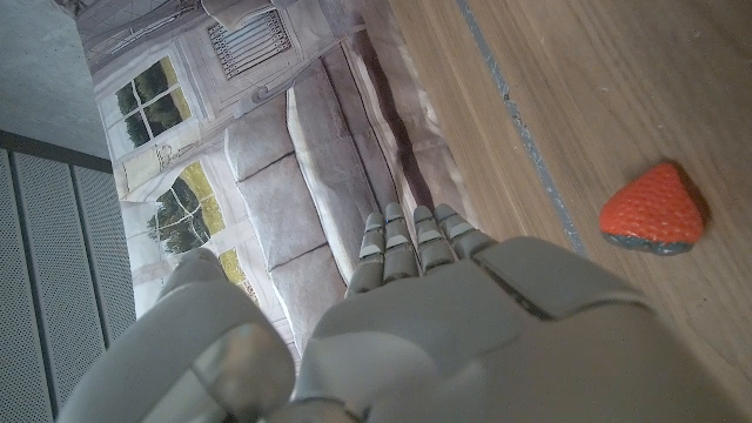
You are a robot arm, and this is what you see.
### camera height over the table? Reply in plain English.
It's 163 mm up.

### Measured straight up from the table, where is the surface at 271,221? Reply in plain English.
Its height is 398 mm.

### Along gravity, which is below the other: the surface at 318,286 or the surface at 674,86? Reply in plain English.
The surface at 674,86 is lower.

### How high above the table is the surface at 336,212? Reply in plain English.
It's 259 mm up.

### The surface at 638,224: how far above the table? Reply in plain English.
It's 32 mm up.

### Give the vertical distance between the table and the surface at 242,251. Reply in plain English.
It's 486 mm up.

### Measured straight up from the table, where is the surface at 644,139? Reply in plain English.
It's 0 mm up.

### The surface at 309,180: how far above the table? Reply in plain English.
Its height is 289 mm.

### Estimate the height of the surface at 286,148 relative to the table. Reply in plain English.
Its height is 314 mm.

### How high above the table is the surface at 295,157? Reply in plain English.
It's 302 mm up.

